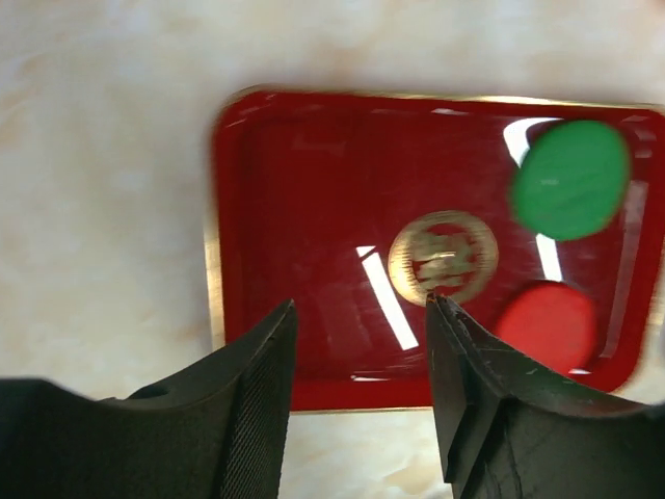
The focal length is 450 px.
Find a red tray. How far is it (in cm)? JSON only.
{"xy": [349, 168], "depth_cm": 23.0}
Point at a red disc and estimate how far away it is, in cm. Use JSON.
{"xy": [546, 326], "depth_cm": 26.0}
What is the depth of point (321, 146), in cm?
22.5
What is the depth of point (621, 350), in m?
0.271
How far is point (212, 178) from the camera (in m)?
0.224
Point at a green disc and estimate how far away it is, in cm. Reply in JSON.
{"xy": [573, 176], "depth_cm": 23.7}
